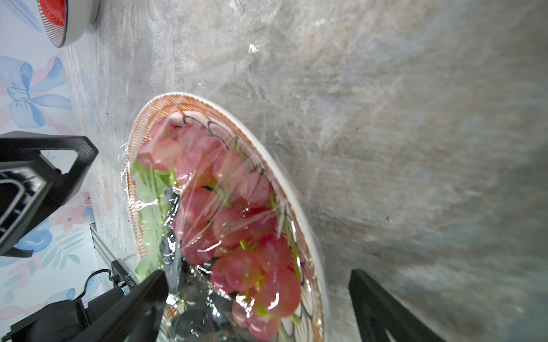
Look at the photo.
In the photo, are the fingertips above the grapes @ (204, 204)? no
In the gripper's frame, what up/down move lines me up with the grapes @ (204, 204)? 2.5 cm up
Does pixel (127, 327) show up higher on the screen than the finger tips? no
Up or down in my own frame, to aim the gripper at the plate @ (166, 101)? up
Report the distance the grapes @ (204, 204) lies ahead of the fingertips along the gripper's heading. about 2.4 cm
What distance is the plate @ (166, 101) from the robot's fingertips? about 11.7 cm
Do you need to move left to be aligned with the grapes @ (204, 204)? yes
